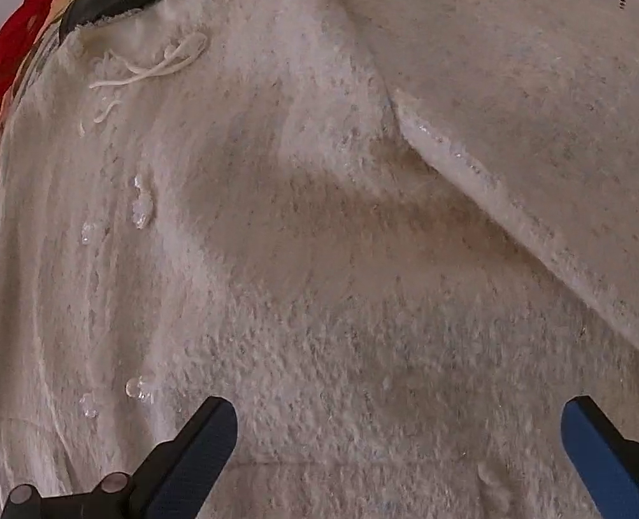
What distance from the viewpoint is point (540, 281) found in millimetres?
129

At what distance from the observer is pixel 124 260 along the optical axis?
21.9 centimetres

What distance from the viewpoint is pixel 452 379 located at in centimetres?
12.9

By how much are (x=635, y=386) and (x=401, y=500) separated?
103 millimetres

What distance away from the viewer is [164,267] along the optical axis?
200 millimetres

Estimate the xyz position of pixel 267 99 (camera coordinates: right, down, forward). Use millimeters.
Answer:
(-31, -86, 197)

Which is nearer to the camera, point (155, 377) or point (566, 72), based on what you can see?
point (566, 72)

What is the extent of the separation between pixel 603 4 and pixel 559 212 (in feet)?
0.48

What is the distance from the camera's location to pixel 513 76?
144mm

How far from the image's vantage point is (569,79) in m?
0.14

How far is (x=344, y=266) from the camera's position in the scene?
155mm

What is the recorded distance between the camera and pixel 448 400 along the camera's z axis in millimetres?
128

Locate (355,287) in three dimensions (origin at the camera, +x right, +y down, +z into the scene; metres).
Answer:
(0.014, 0.011, 0.150)

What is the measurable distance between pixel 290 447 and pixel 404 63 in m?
0.18

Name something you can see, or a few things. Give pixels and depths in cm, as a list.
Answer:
- large fluffy white sweater (330, 247): 16.0 cm
- drawstring (153, 71): 25.0 cm

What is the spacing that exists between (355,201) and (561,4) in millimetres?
159

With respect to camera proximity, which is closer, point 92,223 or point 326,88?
point 326,88

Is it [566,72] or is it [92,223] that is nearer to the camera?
[566,72]
